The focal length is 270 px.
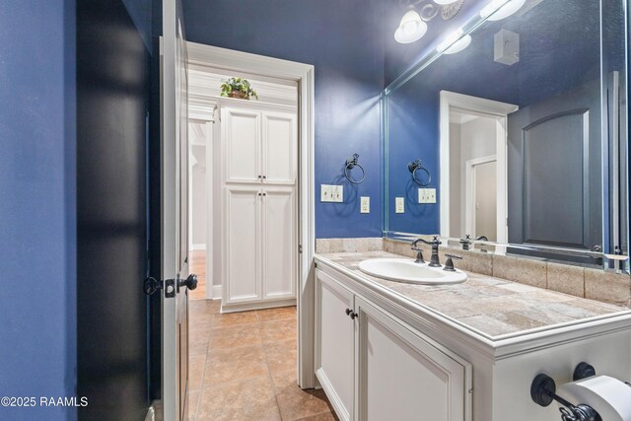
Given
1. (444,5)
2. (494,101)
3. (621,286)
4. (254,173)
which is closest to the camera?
(621,286)

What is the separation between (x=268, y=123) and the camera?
292cm

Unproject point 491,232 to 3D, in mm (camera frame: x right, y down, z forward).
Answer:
(796, 98, 1207)

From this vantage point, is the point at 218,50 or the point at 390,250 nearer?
the point at 218,50

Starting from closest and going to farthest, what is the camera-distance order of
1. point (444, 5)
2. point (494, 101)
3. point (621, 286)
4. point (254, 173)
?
point (621, 286) < point (494, 101) < point (444, 5) < point (254, 173)

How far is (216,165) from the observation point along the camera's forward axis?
9.95 feet

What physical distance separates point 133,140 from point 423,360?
1.41 metres

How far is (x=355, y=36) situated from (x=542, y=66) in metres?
1.26

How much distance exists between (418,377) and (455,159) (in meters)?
1.10

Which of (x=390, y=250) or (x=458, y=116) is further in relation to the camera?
(x=390, y=250)

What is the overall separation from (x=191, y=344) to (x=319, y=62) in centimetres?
241

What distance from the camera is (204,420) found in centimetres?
145

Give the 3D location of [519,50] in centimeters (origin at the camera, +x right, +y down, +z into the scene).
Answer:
(83, -65, 109)

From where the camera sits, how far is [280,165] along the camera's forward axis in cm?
299

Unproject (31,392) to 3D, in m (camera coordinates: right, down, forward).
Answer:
(-0.56, 0.36, 0.53)

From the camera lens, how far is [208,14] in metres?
1.56

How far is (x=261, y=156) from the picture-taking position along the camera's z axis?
2.91m

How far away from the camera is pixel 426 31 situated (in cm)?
162

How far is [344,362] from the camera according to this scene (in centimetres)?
131

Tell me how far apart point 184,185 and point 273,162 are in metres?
1.77

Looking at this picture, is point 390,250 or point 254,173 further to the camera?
point 254,173

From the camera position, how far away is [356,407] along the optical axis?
1.16 m

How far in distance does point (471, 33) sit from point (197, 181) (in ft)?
23.4
